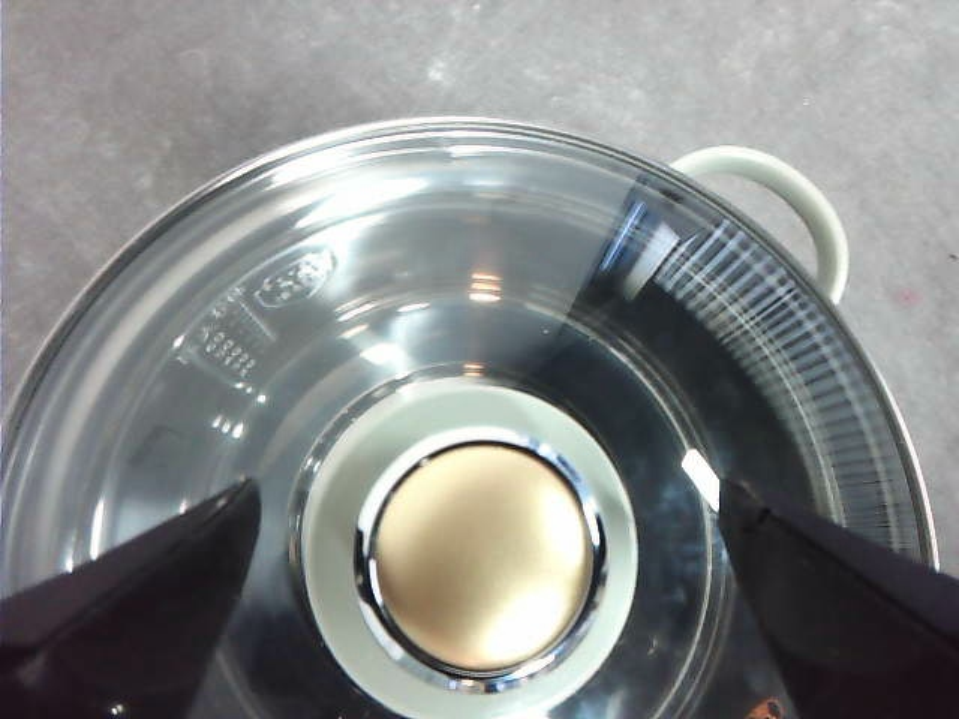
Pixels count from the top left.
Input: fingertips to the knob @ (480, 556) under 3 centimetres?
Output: Yes.
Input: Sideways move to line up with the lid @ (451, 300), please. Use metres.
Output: Left 0.014 metres.
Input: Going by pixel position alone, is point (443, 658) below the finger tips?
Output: Yes.
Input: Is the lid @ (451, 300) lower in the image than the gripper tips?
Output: No.
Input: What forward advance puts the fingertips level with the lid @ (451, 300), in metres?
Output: Roughly 0.107 metres.
